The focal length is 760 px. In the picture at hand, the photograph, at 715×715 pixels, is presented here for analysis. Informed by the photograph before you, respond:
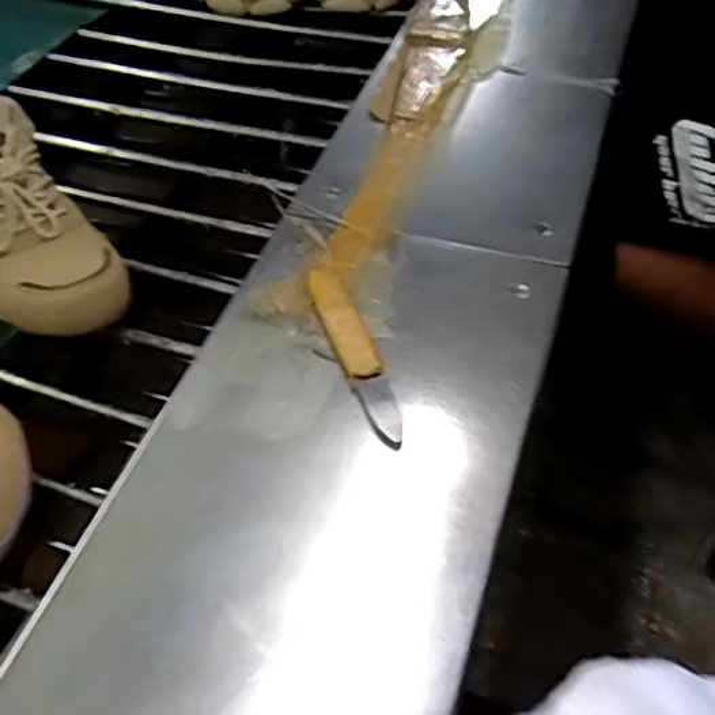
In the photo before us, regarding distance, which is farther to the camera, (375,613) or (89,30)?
(89,30)

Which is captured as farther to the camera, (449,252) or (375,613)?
(449,252)

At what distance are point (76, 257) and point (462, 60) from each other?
44.0cm

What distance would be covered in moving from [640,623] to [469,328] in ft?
2.549

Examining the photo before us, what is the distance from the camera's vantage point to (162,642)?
41.2cm

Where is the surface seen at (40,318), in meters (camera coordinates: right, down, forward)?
(-0.244, -0.030, 0.580)

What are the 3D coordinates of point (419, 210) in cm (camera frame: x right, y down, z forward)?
(5.2, -12.4, 63.6)

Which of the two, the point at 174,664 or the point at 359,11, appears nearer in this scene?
the point at 174,664

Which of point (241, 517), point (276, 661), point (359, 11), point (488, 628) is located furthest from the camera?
point (488, 628)

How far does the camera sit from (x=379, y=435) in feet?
1.601

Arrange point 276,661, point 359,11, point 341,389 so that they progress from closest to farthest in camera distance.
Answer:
point 276,661 < point 341,389 < point 359,11

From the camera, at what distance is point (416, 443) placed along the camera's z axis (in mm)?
485

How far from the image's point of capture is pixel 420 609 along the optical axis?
1.368 ft

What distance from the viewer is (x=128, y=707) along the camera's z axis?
392 millimetres

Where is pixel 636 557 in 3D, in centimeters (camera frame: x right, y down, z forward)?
(43.0, 30.9, 116.2)

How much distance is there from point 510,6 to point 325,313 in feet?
1.613

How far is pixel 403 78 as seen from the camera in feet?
2.444

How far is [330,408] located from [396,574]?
0.409 ft

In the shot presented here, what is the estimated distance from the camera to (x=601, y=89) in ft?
2.369

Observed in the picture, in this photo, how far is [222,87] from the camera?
83.5cm

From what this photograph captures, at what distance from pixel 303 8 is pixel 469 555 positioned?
74.5cm

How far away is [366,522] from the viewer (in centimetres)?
45.4

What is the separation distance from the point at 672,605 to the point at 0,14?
4.111ft
